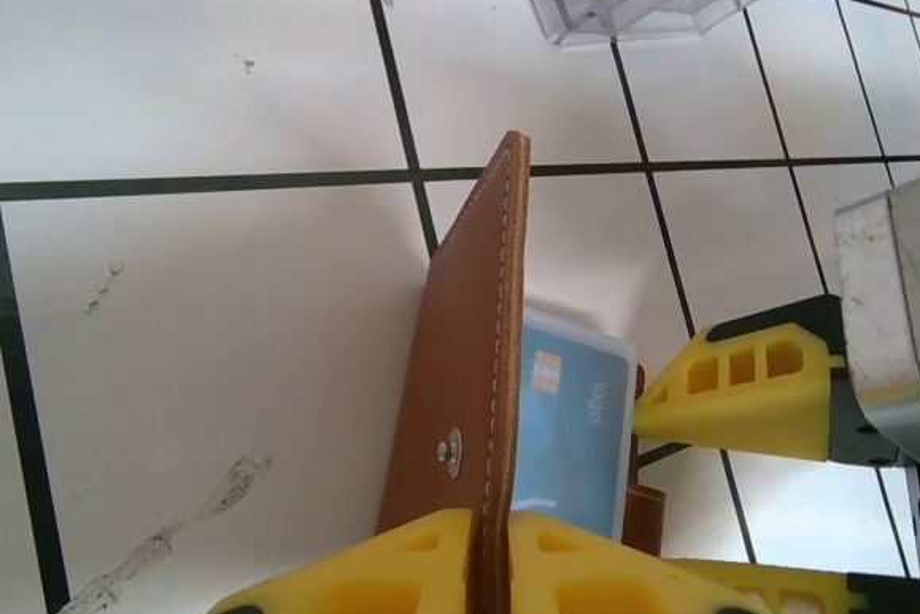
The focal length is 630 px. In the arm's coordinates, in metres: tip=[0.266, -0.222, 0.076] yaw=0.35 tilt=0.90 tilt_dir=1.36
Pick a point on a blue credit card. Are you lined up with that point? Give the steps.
Blue credit card: pixel (566, 422)
Going straight down, the gripper lands at: (329, 518)
Offset right in the picture ≈ 0.059 m
Offset up in the picture ≈ 0.024 m
Picture right, in the arm's axes = (cos(yaw), sin(yaw)) = (cos(0.35), sin(0.35)) = (0.939, 0.343)
Picture up, in the arm's axes = (-sin(yaw), cos(yaw)) = (-0.343, 0.939)
Move = offset right · picture right + offset up · picture up = 0.059 · (0.939, 0.343) + 0.024 · (-0.343, 0.939) = (0.047, 0.043) m
New position = tip + move = (0.266, -0.222) + (0.047, 0.043) = (0.313, -0.179) m
Length of the move = √(0.047² + 0.043²) = 0.064 m
Lined up (within 0.02 m)? 0.064 ≥ 0.02, so no
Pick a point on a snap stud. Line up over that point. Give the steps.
Snap stud: pixel (448, 450)
Going straight down, the gripper lands at: (329, 518)
Offset right in the picture ≈ 0.001 m
Offset up in the picture ≈ 0.014 m
Picture right, in the arm's axes = (cos(yaw), sin(yaw)) = (cos(0.35), sin(0.35)) = (0.939, 0.343)
Picture up, in the arm's axes = (-sin(yaw), cos(yaw)) = (-0.343, 0.939)
Move = offset right · picture right + offset up · picture up = 0.001 · (0.939, 0.343) + 0.014 · (-0.343, 0.939) = (-0.004, 0.013) m
New position = tip + move = (0.266, -0.222) + (-0.004, 0.013) = (0.262, -0.209) m
Length of the move = √((-0.004)² + 0.013²) = 0.014 m
Already lined up (within 0.02 m)? 0.014 < 0.02, so yes
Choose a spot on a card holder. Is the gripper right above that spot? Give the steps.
Card holder: pixel (464, 387)
Going straight down, the gripper lands at: (329, 518)
Offset right in the picture ≈ 0.001 m
Offset up in the picture ≈ 0.024 m
Picture right, in the arm's axes = (cos(yaw), sin(yaw)) = (cos(0.35), sin(0.35)) = (0.939, 0.343)
Picture up, in the arm's axes = (-sin(yaw), cos(yaw)) = (-0.343, 0.939)
Move = offset right · picture right + offset up · picture up = 0.001 · (0.939, 0.343) + 0.024 · (-0.343, 0.939) = (-0.007, 0.023) m
New position = tip + move = (0.266, -0.222) + (-0.007, 0.023) = (0.259, -0.199) m
Length of the move = √((-0.007)² + 0.023²) = 0.024 m
Lined up (within 0.02 m)? 0.024 ≥ 0.02, so no
